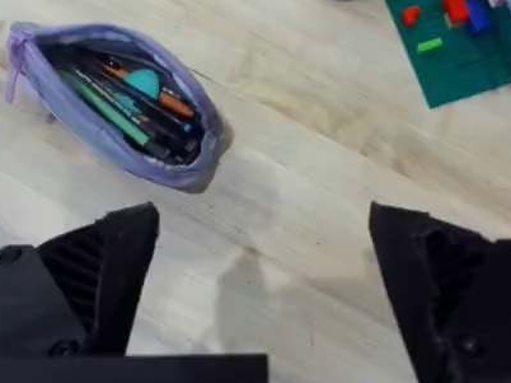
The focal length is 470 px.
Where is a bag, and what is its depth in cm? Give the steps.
Position in the image: (104, 37)
Edges: (12, 29), (217, 152)
Span in the image = sqrt((217 - 12)^2 + (152 - 29)^2) = 239 px
Real span ≈ 20.2 cm
Distance = focal length * real span / span in the image = 470 * 20.2 / 239 = 39.7 cm
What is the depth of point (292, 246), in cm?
44.4
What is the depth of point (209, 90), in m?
0.475
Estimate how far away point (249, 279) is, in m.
0.439
